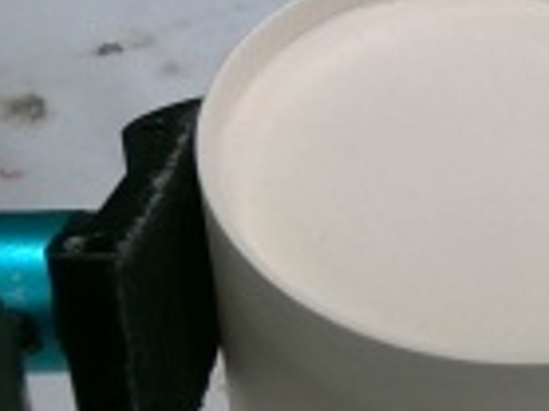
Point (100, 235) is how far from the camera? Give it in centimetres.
That's 7.7 centimetres.

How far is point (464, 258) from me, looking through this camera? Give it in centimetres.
7.3 centimetres.

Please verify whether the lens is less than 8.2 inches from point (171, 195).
Yes

